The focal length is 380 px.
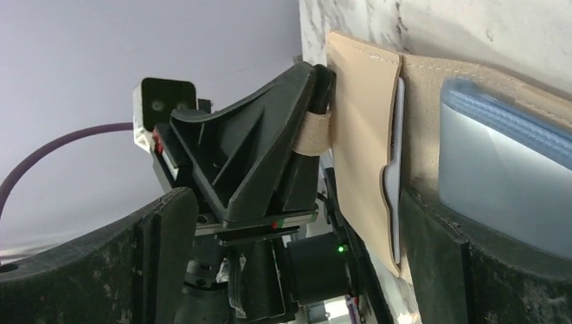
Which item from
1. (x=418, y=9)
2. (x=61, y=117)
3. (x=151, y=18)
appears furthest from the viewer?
(x=61, y=117)

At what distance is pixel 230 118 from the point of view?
8.24 inches

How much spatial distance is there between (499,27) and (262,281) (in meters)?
0.283

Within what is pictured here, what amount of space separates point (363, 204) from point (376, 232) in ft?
0.047

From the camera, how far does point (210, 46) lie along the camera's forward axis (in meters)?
0.496

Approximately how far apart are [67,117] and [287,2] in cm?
34.8

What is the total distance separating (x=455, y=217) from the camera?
0.103 m

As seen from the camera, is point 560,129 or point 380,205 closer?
point 560,129

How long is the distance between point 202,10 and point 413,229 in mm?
419

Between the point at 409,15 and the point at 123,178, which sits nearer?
the point at 409,15

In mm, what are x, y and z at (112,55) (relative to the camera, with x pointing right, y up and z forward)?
(-221, 135, 484)

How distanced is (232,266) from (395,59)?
0.166 m

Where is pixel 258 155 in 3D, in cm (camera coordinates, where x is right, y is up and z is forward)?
(-1.4, 0.3, 18.9)

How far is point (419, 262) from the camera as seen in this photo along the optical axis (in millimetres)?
120

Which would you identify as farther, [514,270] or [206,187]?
[206,187]

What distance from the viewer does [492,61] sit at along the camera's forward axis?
105 mm

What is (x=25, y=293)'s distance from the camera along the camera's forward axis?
6.4 cm

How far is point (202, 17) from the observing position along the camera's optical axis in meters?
0.466

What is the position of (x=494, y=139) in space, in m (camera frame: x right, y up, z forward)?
(0.054, 0.006, 0.093)

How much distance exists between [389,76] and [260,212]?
0.311 feet

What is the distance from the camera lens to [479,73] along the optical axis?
0.339 ft

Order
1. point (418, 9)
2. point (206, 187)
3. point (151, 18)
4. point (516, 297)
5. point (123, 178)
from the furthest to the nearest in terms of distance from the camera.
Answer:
point (123, 178) > point (151, 18) > point (206, 187) > point (418, 9) > point (516, 297)

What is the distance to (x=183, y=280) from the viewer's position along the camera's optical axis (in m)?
0.136
